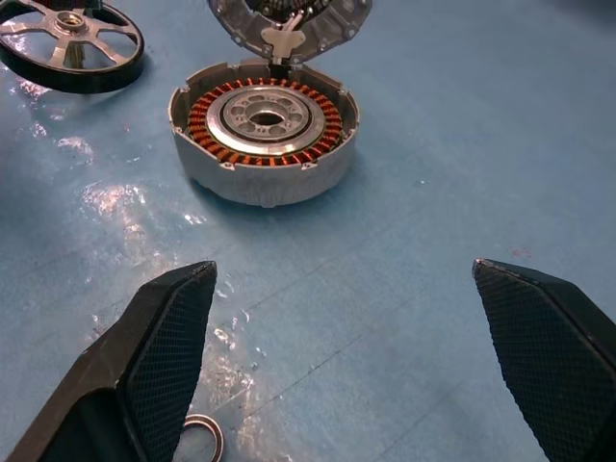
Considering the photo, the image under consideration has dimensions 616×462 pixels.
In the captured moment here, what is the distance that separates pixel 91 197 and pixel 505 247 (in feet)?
0.713

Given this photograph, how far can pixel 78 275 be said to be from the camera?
6.59 inches

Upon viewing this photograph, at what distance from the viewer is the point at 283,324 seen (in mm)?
161

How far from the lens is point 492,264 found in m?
0.095

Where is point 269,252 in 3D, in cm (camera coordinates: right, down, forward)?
(-1.7, 1.1, 18.3)

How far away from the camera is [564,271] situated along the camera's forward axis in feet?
0.639

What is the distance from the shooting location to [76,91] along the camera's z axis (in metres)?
0.238

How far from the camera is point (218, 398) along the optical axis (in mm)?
142

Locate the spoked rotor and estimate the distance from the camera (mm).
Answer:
(67, 43), 240 mm

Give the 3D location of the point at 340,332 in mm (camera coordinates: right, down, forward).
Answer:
(15, 44, 161)

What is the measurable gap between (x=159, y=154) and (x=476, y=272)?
0.603 feet

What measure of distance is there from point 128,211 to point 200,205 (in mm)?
36

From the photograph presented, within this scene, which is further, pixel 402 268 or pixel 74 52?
pixel 74 52

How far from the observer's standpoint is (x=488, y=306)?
97 mm

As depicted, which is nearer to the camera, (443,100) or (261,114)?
(261,114)

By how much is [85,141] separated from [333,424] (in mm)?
204

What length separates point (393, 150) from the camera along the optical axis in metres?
0.237

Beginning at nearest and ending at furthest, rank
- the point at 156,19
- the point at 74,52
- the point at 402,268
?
the point at 402,268, the point at 74,52, the point at 156,19
